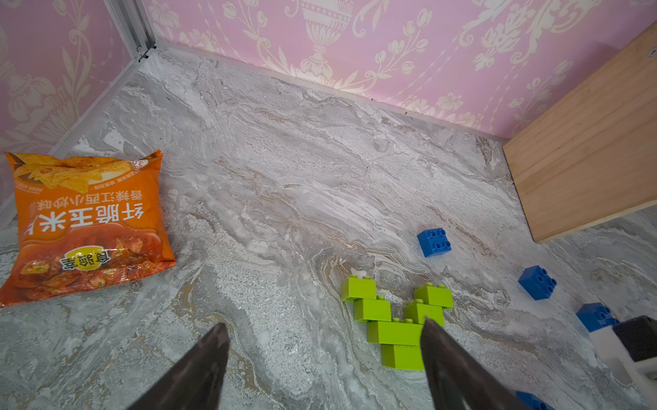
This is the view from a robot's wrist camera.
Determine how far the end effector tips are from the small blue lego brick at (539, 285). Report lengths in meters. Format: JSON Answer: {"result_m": 0.381}
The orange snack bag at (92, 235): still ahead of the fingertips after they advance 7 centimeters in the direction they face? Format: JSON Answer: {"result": true}
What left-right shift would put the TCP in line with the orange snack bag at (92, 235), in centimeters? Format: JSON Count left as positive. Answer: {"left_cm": 21.5}
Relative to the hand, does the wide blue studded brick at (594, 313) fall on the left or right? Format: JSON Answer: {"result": "right"}
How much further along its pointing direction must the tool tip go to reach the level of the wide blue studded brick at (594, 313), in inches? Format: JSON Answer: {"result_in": 6.2}
